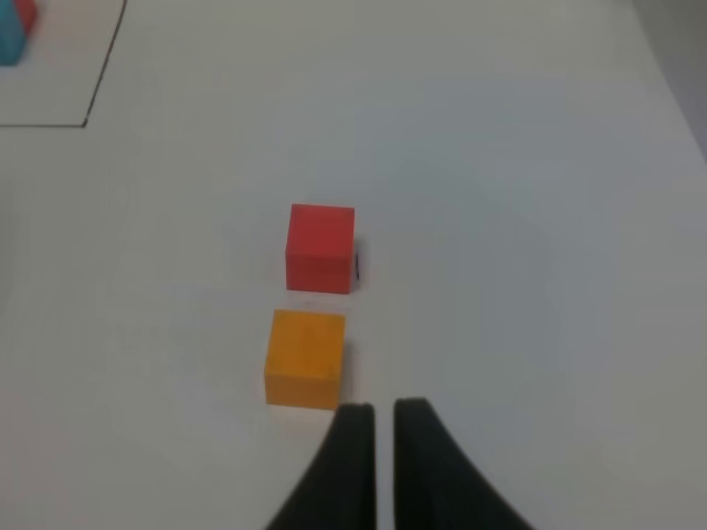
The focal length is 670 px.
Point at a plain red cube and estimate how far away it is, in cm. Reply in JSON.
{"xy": [320, 237], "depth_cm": 40.8}
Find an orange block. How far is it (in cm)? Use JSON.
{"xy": [305, 352], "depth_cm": 36.2}
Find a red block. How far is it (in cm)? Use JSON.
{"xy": [28, 17], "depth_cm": 58.7}
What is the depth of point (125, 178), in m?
0.48
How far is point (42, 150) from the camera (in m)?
0.49
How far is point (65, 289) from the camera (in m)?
0.42
